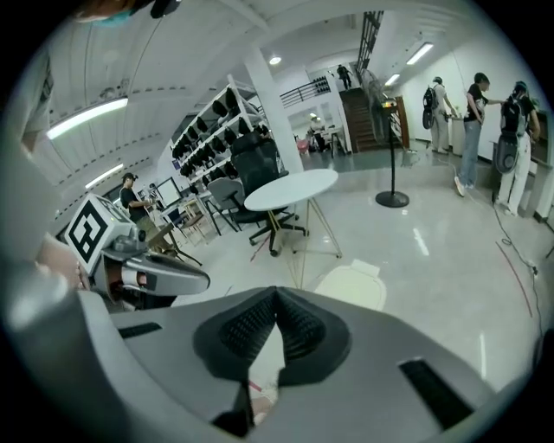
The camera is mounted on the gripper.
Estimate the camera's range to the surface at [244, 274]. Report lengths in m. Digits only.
1.14

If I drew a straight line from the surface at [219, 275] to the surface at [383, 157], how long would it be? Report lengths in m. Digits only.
3.22

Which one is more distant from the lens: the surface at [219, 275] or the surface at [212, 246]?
surface at [212, 246]

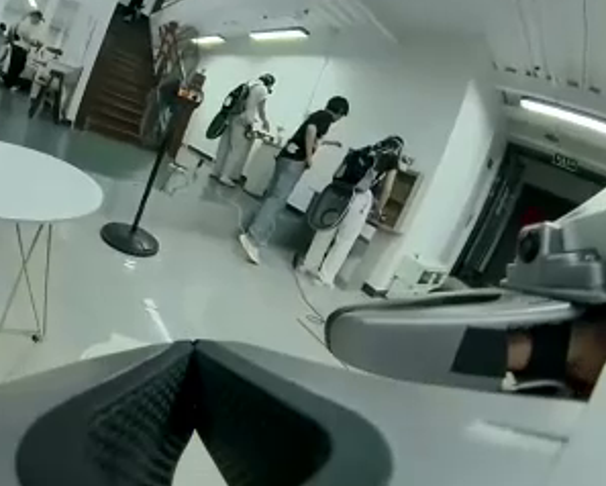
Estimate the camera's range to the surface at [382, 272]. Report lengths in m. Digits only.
3.38

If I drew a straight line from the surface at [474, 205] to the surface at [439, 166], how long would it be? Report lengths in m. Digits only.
2.20

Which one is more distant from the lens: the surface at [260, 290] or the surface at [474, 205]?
surface at [474, 205]

